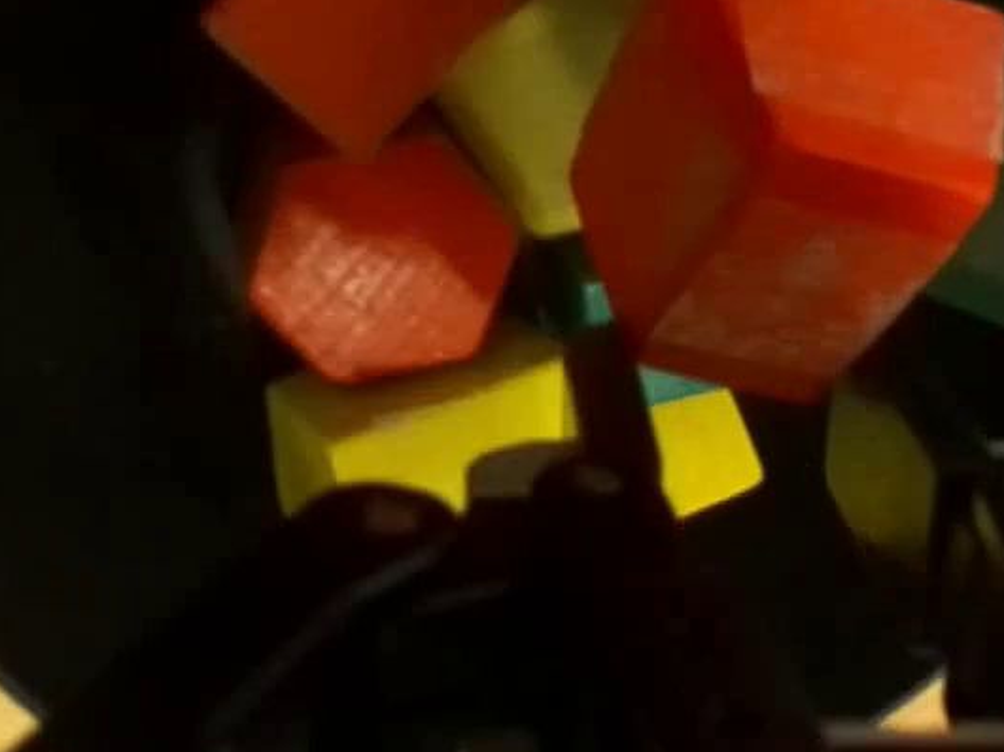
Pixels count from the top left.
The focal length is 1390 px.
(1) With fingers that open to 8 cm, is the large red block at (380, 265) narrow enough for the gripper to close around it? Reply YES or NO.
Solution: YES
(2) To be placed on the large red block at (380, 265), does the yellow block at (515, 99) have to go down or up in the frame?
Solution: Down
